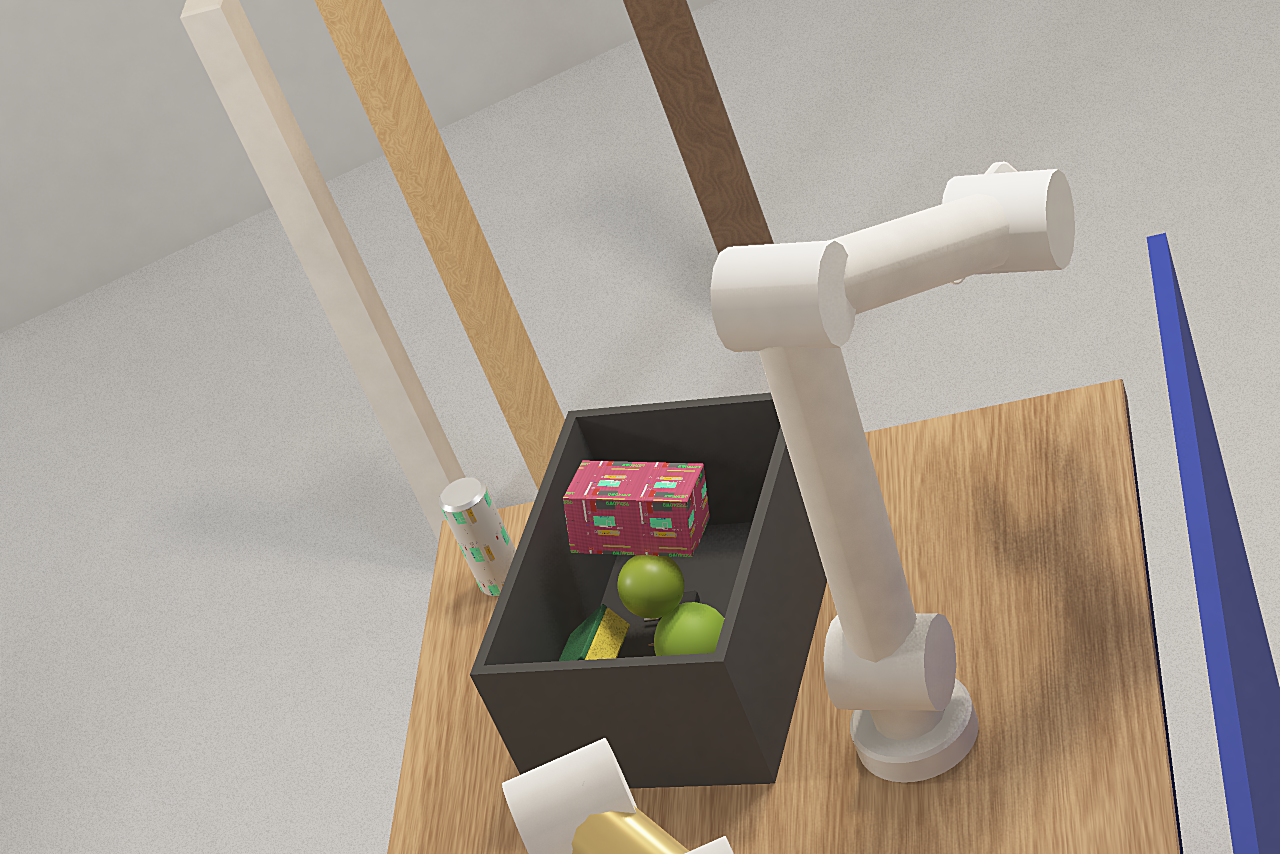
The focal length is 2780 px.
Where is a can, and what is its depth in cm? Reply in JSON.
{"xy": [478, 532], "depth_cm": 294.4}
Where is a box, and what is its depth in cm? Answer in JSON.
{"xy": [636, 508], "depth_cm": 273.4}
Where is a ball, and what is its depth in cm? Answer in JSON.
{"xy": [651, 585], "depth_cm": 273.7}
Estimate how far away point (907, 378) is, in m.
4.49
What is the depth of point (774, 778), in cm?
266.3
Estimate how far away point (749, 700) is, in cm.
261.7
